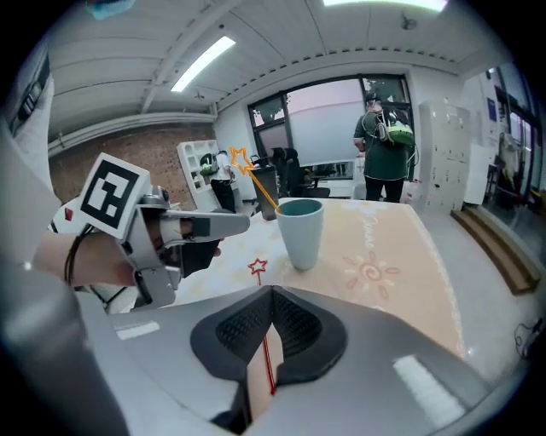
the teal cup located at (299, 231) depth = 190 millimeters
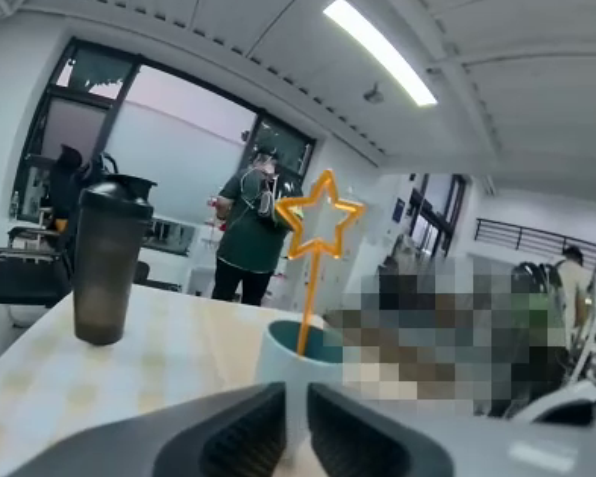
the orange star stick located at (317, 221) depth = 2864 millimeters
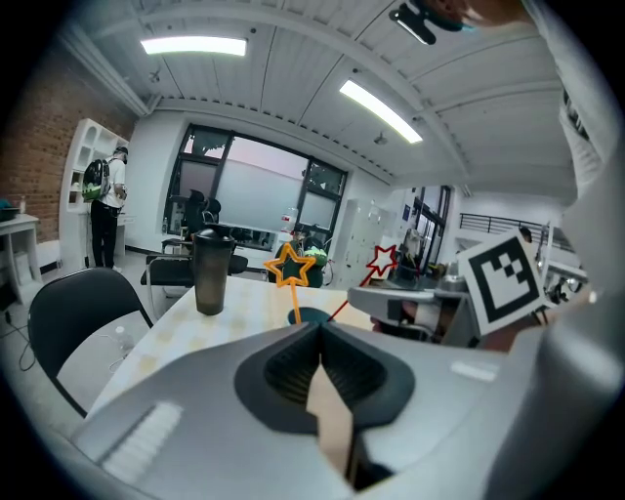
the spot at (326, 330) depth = 98 millimeters
